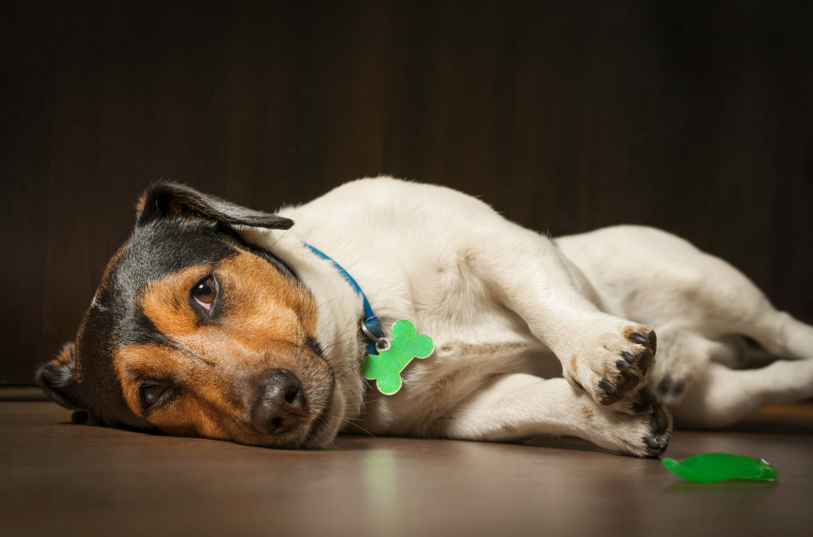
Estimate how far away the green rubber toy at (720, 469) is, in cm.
51.9
